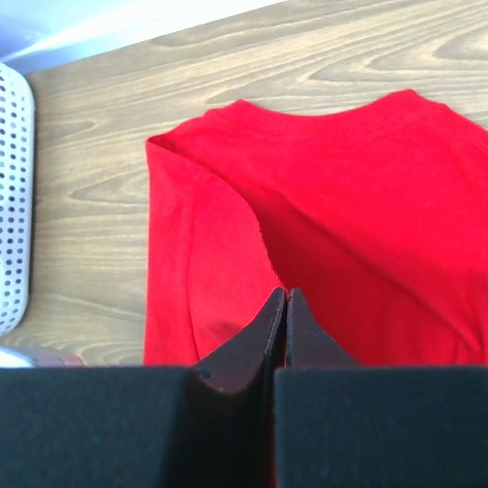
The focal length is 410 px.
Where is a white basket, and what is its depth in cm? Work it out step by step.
Pixel: (2, 97)
Endpoints: (2, 64), (2, 334)
Size in pixels = 334 - 64 = 270 px
Real size ≈ 29.2 cm
Distance from the camera = focal length · real size / size in pixels = 410 · 29.2 / 270 = 44.3 cm
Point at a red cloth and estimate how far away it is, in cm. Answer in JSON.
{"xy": [431, 250], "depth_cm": 26.0}
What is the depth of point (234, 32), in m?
0.34
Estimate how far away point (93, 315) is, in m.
0.41
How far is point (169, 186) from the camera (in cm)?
35.1
